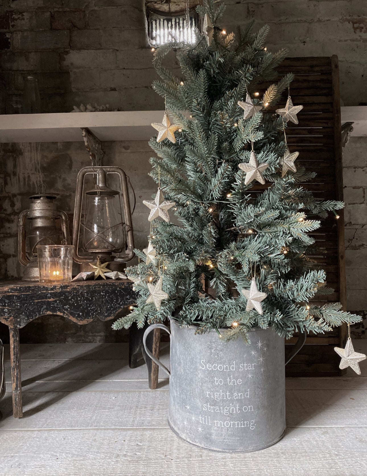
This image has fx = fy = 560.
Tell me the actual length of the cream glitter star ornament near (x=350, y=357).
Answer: about 7.6 centimeters
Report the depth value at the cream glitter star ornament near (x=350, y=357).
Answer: about 124.0 centimeters
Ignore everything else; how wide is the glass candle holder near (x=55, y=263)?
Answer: about 9.1 centimeters
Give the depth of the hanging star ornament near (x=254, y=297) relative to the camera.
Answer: about 115.5 centimeters
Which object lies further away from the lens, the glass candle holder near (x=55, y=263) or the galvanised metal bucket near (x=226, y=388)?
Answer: the glass candle holder
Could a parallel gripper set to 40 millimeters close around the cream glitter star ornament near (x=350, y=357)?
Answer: no
